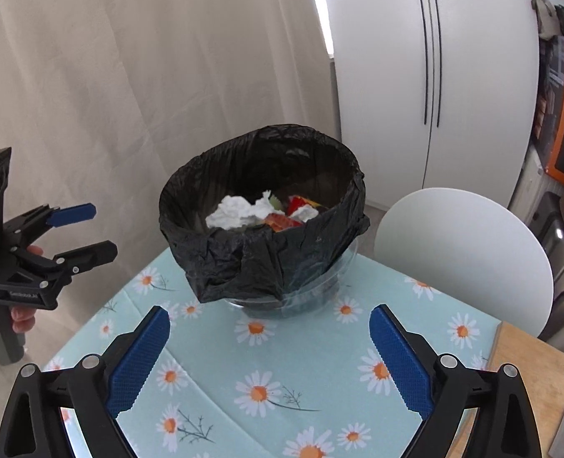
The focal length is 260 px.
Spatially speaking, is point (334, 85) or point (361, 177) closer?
point (361, 177)

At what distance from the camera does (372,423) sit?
220 millimetres

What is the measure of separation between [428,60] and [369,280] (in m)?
1.035

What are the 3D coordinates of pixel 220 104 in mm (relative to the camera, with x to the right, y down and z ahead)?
(-183, -386, 707)

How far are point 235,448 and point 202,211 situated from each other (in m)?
0.331

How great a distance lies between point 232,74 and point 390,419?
0.899 m

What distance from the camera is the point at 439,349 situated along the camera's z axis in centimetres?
26.6

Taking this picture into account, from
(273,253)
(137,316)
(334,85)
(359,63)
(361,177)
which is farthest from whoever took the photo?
(334,85)

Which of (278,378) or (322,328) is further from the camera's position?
(322,328)

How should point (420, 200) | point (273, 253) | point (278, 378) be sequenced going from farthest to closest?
point (420, 200) > point (278, 378) > point (273, 253)

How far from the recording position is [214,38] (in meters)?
0.587

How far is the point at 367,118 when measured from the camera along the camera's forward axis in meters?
1.195

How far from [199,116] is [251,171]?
397 millimetres

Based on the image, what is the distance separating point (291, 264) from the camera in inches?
8.83

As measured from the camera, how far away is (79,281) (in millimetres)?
507

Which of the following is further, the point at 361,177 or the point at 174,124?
the point at 174,124

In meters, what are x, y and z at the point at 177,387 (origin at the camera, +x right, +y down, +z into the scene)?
(-0.143, 0.221, 0.284)

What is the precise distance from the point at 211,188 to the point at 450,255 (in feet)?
1.443

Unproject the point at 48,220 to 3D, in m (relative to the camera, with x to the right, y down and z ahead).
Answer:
(-0.242, -0.012, 0.184)

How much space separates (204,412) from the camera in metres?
0.256

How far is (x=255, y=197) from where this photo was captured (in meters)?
0.442

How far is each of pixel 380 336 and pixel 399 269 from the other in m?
0.420

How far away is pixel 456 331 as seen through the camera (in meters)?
0.276
